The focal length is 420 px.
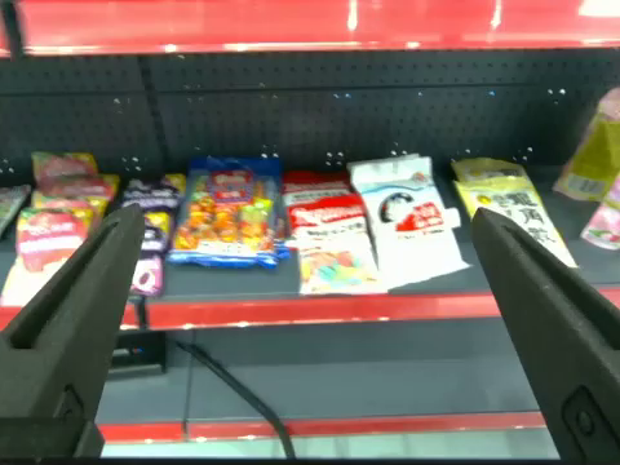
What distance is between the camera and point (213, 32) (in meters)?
0.311

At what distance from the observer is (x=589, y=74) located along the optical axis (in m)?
0.723

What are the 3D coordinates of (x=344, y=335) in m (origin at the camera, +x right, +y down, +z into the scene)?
(0.080, 0.244, 1.000)

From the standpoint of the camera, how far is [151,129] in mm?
710

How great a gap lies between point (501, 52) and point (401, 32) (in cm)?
43.7

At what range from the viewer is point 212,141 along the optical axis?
0.736 meters

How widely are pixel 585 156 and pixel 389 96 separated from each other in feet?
1.122

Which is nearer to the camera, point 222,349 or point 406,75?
point 406,75

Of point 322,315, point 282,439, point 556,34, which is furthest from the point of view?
point 282,439

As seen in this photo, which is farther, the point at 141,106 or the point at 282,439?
the point at 282,439

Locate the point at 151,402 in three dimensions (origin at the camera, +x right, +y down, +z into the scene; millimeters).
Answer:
(-336, 362, 864)

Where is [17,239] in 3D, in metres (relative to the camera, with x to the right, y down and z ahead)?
(-0.486, 0.012, 0.664)

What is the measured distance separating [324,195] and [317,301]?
188 mm

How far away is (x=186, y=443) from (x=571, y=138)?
0.976 meters

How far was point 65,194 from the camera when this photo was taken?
693mm

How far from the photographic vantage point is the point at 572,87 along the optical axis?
2.420 feet

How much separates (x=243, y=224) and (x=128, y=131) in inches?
10.62

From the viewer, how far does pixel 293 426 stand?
874mm

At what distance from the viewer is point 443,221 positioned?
2.220 ft

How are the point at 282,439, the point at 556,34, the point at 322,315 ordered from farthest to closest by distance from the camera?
the point at 282,439 > the point at 322,315 > the point at 556,34

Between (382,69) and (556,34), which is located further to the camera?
(382,69)

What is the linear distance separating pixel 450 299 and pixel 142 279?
1.474 ft

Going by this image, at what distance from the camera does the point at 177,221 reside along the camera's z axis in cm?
68.2
